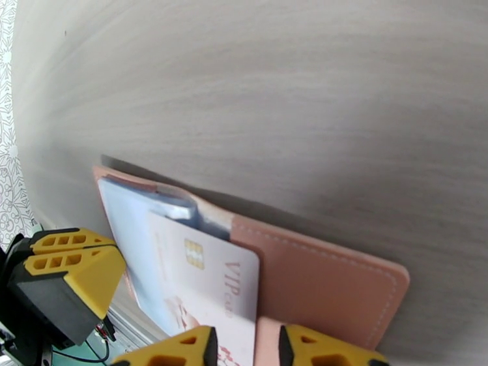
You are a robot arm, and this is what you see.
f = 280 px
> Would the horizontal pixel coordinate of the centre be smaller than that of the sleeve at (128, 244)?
no
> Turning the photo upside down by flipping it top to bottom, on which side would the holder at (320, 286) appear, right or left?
right
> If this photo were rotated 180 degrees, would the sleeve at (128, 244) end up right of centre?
yes
